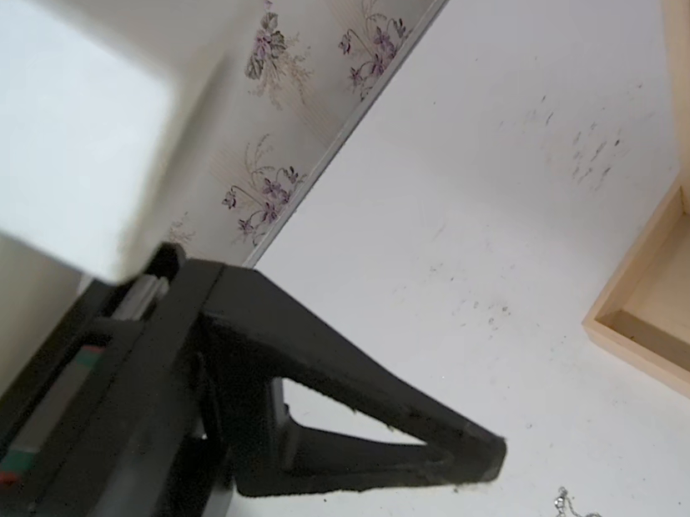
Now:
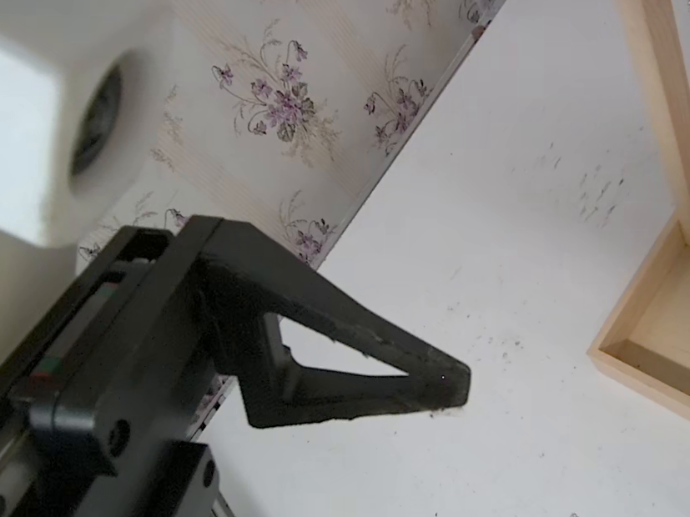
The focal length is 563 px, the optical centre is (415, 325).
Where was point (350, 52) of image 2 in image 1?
out of view
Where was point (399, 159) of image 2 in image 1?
[375, 106]
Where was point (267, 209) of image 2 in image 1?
[231, 154]
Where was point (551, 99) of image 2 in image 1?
[544, 49]
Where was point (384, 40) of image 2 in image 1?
out of view
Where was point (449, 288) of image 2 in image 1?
[432, 248]
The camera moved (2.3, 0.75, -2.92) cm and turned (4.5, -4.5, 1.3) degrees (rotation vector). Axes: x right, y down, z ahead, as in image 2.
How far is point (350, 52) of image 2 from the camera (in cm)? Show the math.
Match in image 1: out of view, so can't triangulate
Depth ≈ 70.6 cm
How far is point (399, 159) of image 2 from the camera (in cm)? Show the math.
Match in image 1: (375, 106)
Lens distortion: small, but non-square pixels can throw off triangulation
Depth ≈ 69.2 cm
